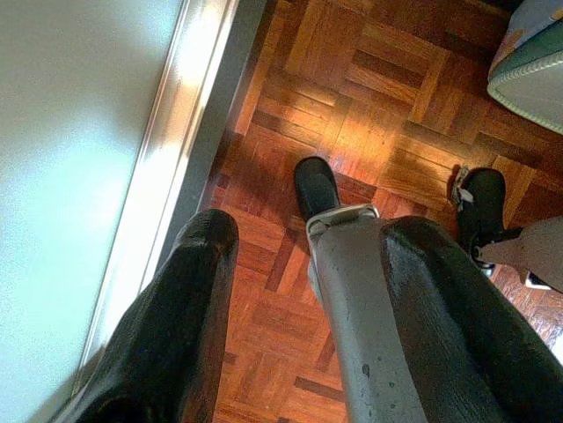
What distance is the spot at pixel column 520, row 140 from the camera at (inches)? About 24.4 in
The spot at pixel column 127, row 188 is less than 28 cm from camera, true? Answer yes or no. No
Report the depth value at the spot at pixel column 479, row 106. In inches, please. About 24.0 in
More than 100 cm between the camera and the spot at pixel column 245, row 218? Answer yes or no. No
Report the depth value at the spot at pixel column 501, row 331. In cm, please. About 6.1 cm
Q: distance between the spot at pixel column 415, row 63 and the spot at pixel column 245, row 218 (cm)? About 39.6 cm
